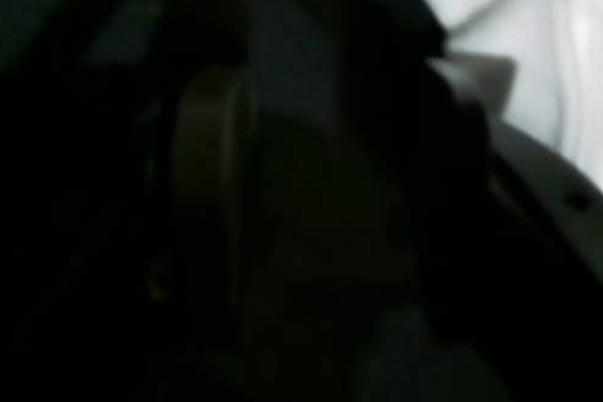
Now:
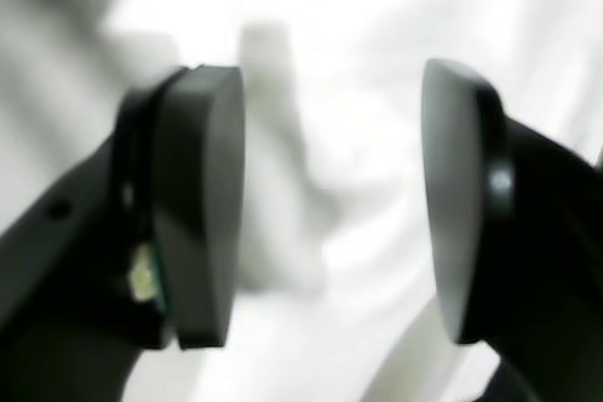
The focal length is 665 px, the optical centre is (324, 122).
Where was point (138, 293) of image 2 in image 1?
on the gripper
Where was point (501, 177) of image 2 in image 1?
on the gripper
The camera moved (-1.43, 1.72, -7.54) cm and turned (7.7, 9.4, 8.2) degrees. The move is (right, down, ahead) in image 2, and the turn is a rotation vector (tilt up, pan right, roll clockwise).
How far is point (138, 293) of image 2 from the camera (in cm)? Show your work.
Same point in image 1: it moves with the camera, so can't triangulate
Depth ≈ 8.3 cm
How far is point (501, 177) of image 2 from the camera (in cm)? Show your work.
Same point in image 1: it moves with the camera, so can't triangulate
Depth ≈ 8.2 cm
